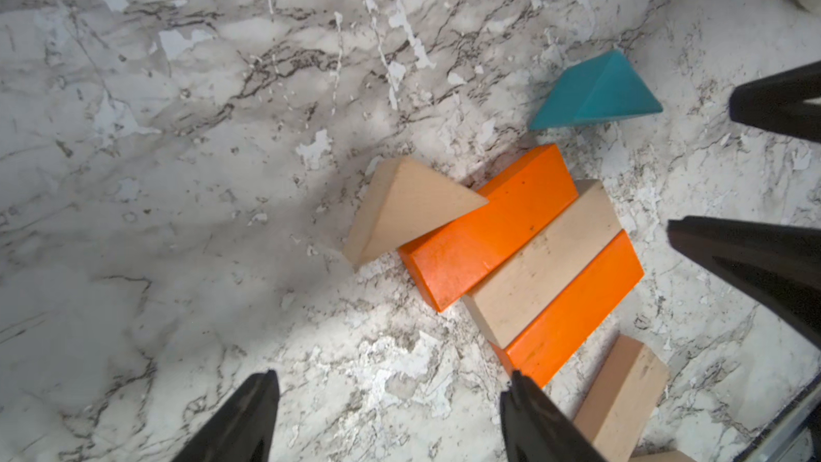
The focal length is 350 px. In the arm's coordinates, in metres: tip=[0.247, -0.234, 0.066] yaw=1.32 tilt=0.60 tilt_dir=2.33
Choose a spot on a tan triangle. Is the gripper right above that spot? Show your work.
Tan triangle: at (414, 199)
Going straight down, the gripper lands at: (341, 323)
Gap right in the image ≈ 0.022 m
Gap up in the image ≈ 0.048 m
Image right, in the arm's axes = (cos(yaw), sin(yaw)) = (cos(1.32), sin(1.32)) = (0.248, 0.969)
Image up, in the arm's axes = (-sin(yaw), cos(yaw)) = (-0.969, 0.248)
Move = gap right × image right + gap up × image up = 0.022 × (0.248, 0.969) + 0.048 × (-0.969, 0.248) = (-0.041, 0.033) m
Target = tip + move = (0.247, -0.234) + (-0.041, 0.033) = (0.206, -0.201) m
Length of the move = √((-0.041)² + 0.033²) = 0.053 m
Lined up (within 0.02 m)? 0.053 ≥ 0.02, so no
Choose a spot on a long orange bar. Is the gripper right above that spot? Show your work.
Long orange bar: at (451, 257)
Going straight down, the gripper lands at: (341, 323)
Gap right in the image ≈ 0.044 m
Gap up in the image ≈ 0.026 m
Image right, in the arm's axes = (cos(yaw), sin(yaw)) = (cos(1.32), sin(1.32)) = (0.248, 0.969)
Image up, in the arm's axes = (-sin(yaw), cos(yaw)) = (-0.969, 0.248)
Move = gap right × image right + gap up × image up = 0.044 × (0.248, 0.969) + 0.026 × (-0.969, 0.248) = (-0.014, 0.049) m
Target = tip + move = (0.247, -0.234) + (-0.014, 0.049) = (0.233, -0.185) m
Length of the move = √((-0.014)² + 0.049²) = 0.051 m
Lined up (within 0.02 m)? 0.051 ≥ 0.02, so no
